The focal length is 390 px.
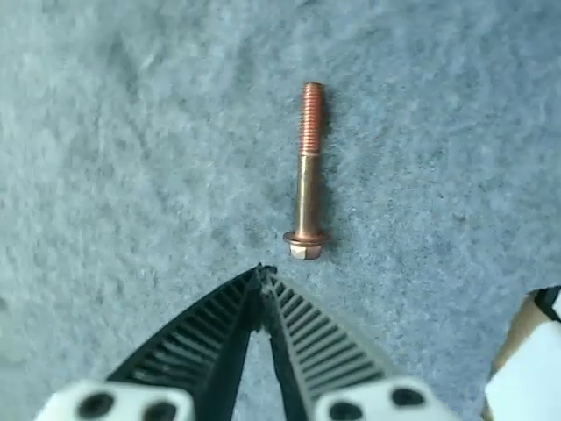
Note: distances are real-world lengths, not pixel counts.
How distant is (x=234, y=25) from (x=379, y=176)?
8.9 cm

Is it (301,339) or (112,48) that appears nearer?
(301,339)

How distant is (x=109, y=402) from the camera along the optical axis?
0.239 ft

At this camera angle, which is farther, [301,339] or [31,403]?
[31,403]

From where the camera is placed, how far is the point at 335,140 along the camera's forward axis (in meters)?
0.171

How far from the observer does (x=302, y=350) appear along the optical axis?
0.306 ft

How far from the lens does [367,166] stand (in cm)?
17.1

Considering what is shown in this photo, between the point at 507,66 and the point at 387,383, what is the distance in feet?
0.420

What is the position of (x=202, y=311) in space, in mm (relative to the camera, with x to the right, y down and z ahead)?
(-21, 27, 105)

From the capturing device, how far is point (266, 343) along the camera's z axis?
0.214 meters

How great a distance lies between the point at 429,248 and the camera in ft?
0.573

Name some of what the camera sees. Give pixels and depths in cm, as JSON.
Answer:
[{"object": "copper bolt", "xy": [305, 175], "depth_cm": 17.0}]

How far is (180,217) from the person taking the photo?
0.204 meters

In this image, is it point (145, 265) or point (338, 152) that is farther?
point (145, 265)

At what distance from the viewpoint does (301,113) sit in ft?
0.551

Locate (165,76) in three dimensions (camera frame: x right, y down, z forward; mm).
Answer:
(-53, -61, 182)

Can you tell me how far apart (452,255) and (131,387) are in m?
0.143

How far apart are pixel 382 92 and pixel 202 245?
0.376 ft
